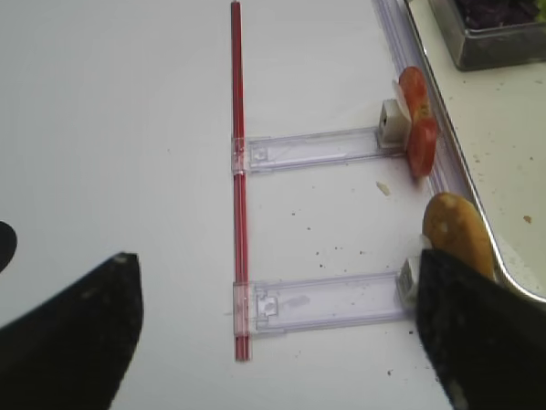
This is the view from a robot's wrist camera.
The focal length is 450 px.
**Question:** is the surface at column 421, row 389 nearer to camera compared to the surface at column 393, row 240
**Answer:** yes

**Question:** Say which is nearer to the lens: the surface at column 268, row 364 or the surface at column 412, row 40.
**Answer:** surface at column 268, row 364

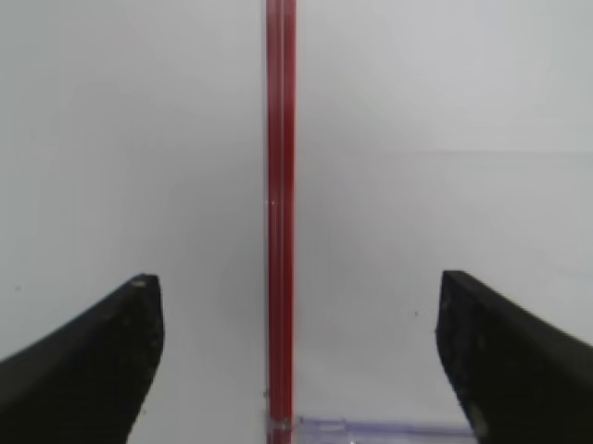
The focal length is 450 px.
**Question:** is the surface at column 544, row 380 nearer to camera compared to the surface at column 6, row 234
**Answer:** yes

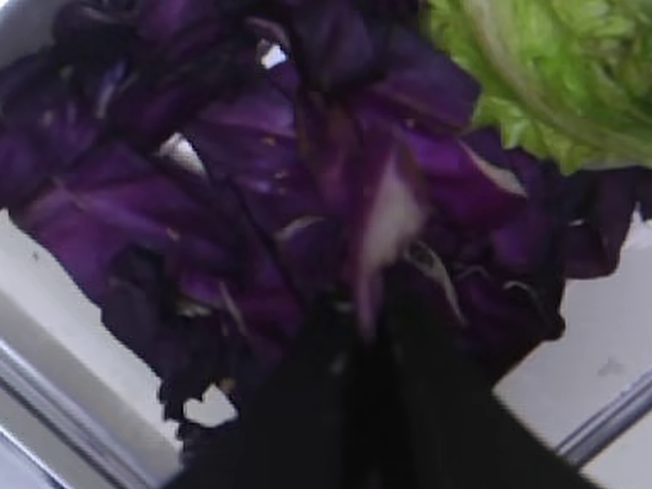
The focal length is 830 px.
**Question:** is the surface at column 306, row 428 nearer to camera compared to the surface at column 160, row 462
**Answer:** yes

